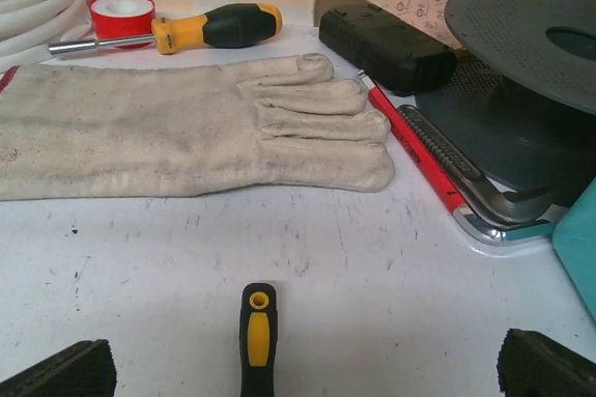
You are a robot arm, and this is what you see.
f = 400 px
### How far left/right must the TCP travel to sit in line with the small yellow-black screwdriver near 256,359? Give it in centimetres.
The left-right offset of the small yellow-black screwdriver near 256,359 with respect to the end effector is 1.7 centimetres to the left.

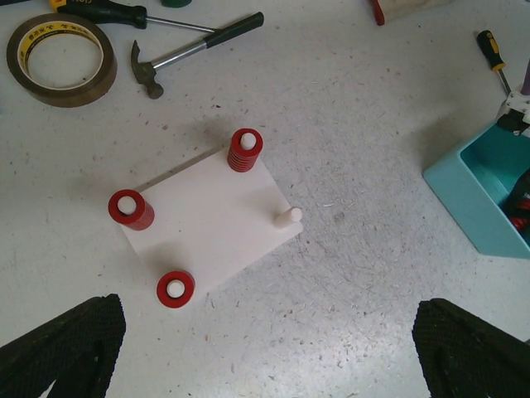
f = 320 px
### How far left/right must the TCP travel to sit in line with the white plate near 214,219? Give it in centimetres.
The left-right offset of the white plate near 214,219 with respect to the end effector is 6.1 centimetres to the left.

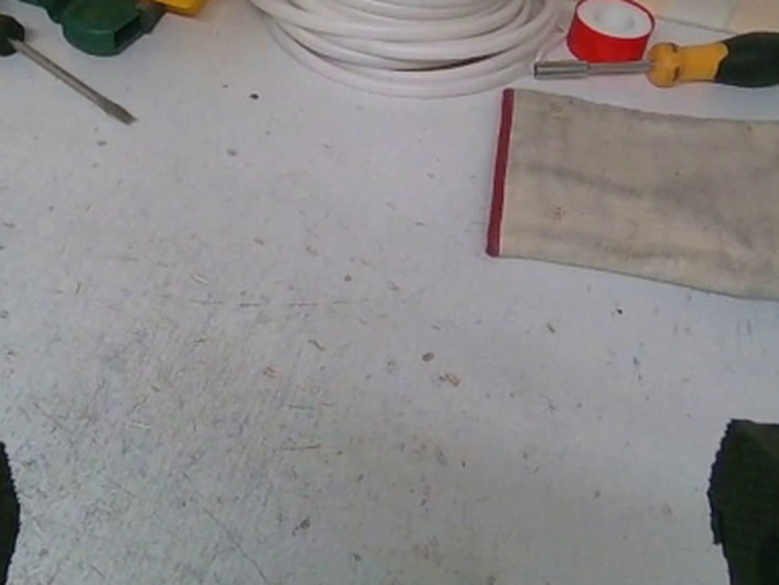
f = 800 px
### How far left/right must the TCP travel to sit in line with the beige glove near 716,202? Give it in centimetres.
The left-right offset of the beige glove near 716,202 with respect to the end effector is 18.0 centimetres to the right.

